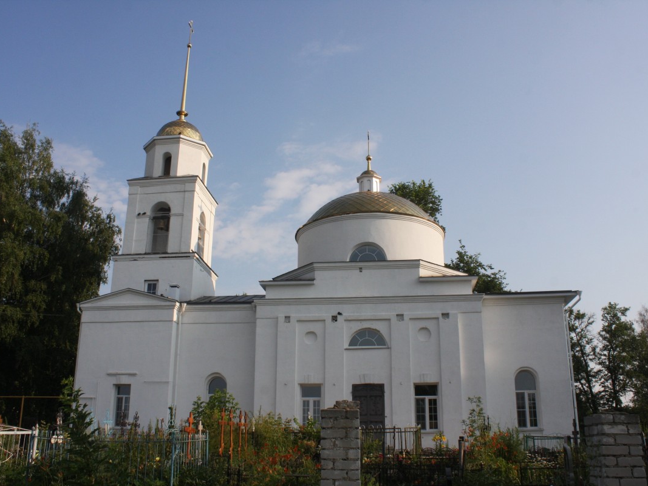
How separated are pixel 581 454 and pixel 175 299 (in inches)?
522

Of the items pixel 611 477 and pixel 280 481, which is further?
pixel 280 481

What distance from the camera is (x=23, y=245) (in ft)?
77.7

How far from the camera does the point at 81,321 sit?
19802 millimetres

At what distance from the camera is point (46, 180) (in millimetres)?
26486

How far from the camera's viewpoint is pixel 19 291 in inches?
916

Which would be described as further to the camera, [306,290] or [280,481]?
[306,290]

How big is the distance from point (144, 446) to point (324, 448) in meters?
3.77

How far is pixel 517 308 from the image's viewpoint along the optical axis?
18727mm

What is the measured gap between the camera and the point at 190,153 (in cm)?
2216

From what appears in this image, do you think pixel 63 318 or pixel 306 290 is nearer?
pixel 306 290

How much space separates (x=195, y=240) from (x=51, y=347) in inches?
321

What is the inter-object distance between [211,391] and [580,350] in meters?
21.4

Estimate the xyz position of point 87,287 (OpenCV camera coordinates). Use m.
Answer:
(-10.15, 1.92, 26.11)

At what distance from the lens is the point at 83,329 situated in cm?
1971

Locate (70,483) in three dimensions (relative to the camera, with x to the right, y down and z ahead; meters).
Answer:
(-3.52, 3.33, 8.43)

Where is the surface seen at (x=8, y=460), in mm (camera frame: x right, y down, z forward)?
(-6007, 4130, 11571)

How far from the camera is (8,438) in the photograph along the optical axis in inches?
551

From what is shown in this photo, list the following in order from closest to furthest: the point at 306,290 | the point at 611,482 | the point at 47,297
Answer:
1. the point at 611,482
2. the point at 306,290
3. the point at 47,297

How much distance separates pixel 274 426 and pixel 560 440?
794 cm

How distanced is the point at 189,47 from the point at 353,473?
21.0 m

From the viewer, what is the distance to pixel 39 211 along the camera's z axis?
24905 mm

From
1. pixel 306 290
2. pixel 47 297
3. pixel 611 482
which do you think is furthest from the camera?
pixel 47 297
